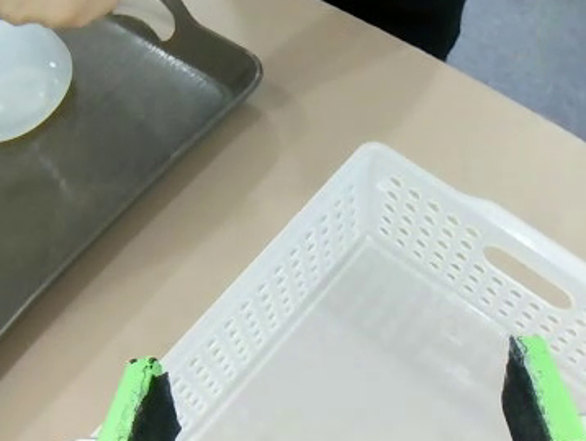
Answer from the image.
Query: Depth to the spot at pixel (243, 205), please. Answer in cm. Number only.
Result: 37.8
Query: Is distance camera to the spot at pixel (233, 363) smaller than 20 cm? Answer yes or no.
Result: no
Query: Is it the spot at pixel (305, 423) or the spot at pixel (193, 264) that's farther from the camera?
Result: spot at pixel (193, 264)
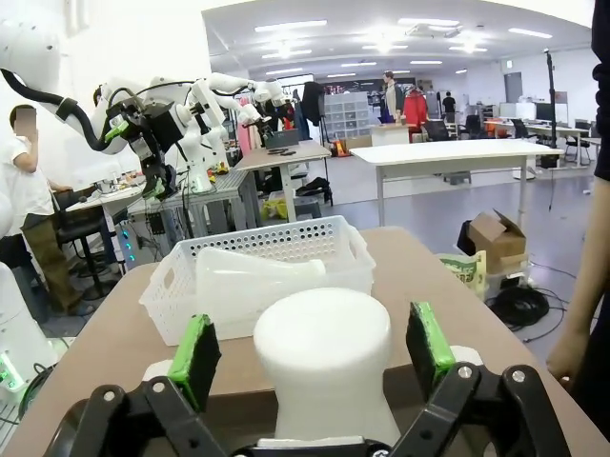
Query: Depth to the spot at pixel (109, 56), please. Answer in cm. Number only.
Result: 342.1
Query: Is distance camera to the spot at pixel (551, 170) smaller than 210 cm? Answer yes or no.
Result: no
Query: Is it the spot at pixel (152, 25) or the spot at pixel (78, 127) that's farther from the camera?
Result: spot at pixel (152, 25)
